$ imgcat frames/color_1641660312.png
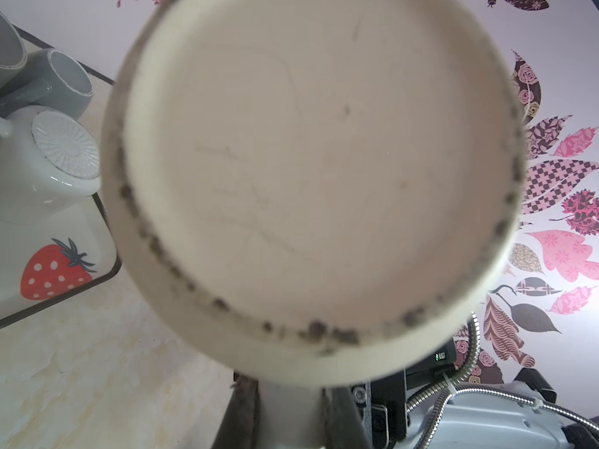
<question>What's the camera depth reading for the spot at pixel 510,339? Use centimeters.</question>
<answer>66.1cm from the camera.</answer>
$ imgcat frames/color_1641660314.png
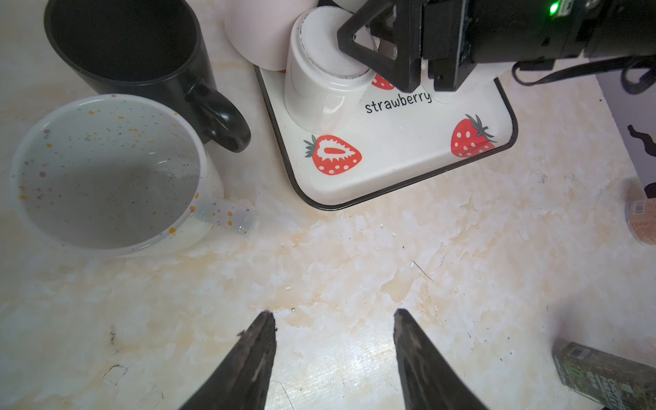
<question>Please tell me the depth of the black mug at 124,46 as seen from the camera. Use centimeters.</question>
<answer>I'd estimate 17.9cm.</answer>
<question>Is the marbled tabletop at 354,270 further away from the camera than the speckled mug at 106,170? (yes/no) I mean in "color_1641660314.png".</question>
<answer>Yes.</answer>
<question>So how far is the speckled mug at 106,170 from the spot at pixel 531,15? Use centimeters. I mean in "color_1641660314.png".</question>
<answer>Straight line: 29.2cm.</answer>
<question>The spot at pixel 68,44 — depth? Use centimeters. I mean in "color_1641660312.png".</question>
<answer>Approximately 47.9cm.</answer>
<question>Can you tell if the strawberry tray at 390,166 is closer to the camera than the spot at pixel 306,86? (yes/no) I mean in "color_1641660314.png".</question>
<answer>No.</answer>
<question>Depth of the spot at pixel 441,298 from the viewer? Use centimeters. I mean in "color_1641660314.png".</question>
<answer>Somewhere near 27.3cm.</answer>
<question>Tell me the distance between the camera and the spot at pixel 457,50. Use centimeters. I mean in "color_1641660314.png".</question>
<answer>Around 13.4cm.</answer>
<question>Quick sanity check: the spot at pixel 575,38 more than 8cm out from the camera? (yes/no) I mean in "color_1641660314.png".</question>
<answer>Yes.</answer>
